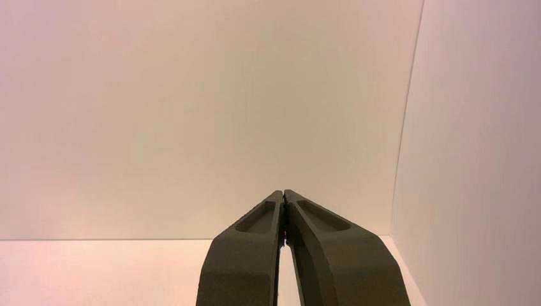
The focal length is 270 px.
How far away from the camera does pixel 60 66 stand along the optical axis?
0.492 meters

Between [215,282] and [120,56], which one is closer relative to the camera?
[215,282]

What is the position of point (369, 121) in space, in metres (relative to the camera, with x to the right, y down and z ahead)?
(0.206, -0.066, 0.543)

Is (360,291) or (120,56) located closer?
(360,291)

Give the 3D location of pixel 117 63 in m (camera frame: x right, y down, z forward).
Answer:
(-0.271, -0.166, 0.489)

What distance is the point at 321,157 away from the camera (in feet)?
1.850

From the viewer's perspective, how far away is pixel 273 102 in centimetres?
52.1

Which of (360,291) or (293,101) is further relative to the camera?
(293,101)

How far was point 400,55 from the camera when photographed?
503 millimetres

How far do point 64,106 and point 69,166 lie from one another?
0.415 ft

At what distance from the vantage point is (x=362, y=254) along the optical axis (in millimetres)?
73

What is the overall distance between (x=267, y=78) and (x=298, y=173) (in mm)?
204

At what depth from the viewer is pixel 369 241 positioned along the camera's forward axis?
0.259 feet

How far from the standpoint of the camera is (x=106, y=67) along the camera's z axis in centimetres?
49.1

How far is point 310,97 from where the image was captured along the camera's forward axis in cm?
52.1

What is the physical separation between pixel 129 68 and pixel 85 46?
82 mm

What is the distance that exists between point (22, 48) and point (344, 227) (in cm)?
64.4

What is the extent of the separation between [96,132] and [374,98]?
0.554 metres

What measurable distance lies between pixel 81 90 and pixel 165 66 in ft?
0.562

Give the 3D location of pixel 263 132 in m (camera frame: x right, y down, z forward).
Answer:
(-0.005, -0.044, 0.541)

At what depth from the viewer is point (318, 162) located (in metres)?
0.567
